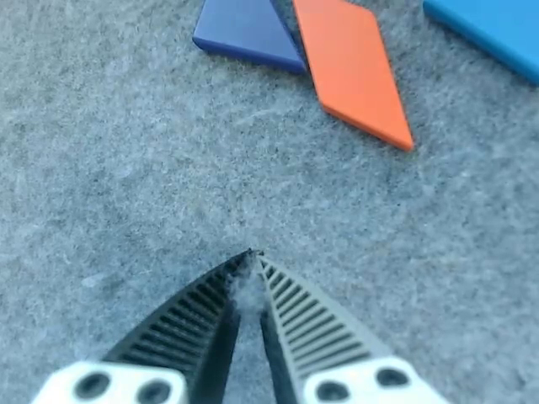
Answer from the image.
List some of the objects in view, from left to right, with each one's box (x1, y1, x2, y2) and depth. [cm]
dark blue tile: [193, 0, 307, 73]; 13.8 cm
orange parallelogram tile: [293, 0, 414, 151]; 12.8 cm

